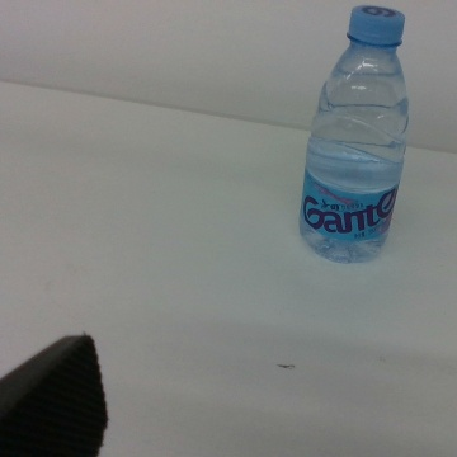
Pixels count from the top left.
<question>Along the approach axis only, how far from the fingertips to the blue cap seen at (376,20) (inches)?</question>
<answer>8.8 in.</answer>
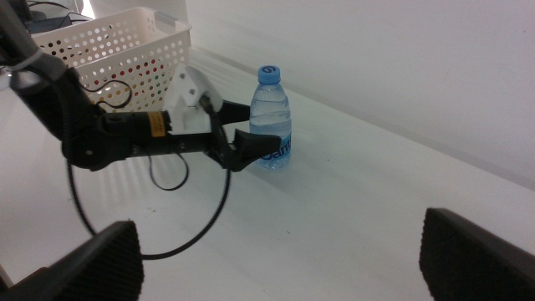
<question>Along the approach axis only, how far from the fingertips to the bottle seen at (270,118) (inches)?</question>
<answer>17.0 in.</answer>
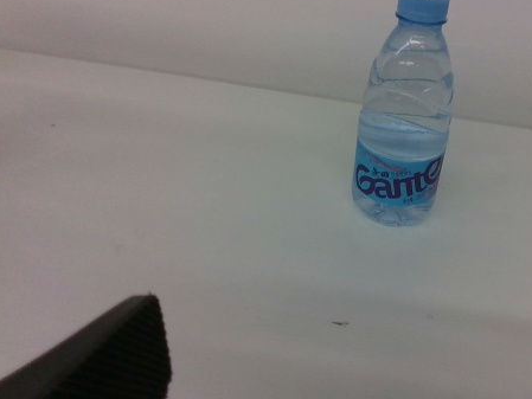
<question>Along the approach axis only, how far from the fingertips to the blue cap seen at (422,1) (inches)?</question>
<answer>8.8 in.</answer>
